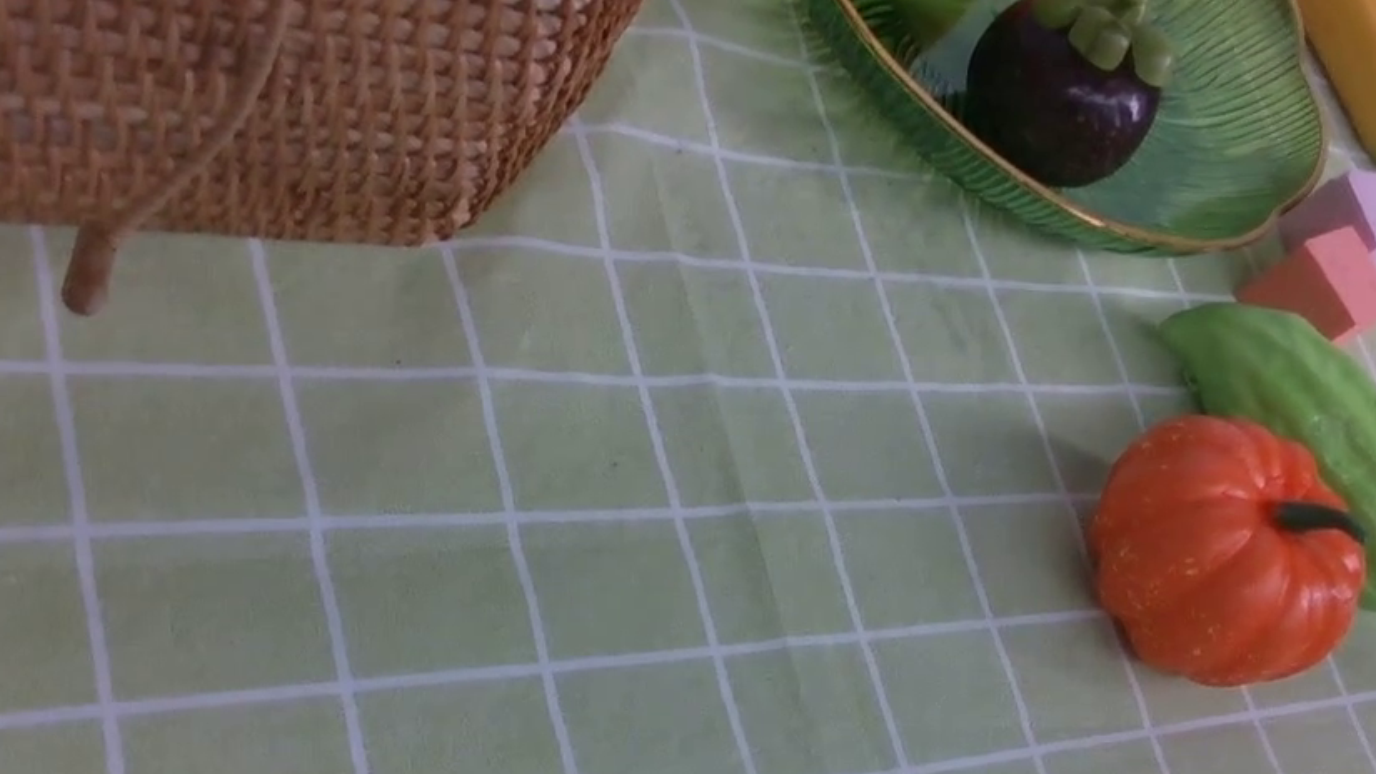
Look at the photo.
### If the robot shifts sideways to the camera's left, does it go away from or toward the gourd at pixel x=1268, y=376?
away from

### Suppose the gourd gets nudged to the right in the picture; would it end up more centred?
no

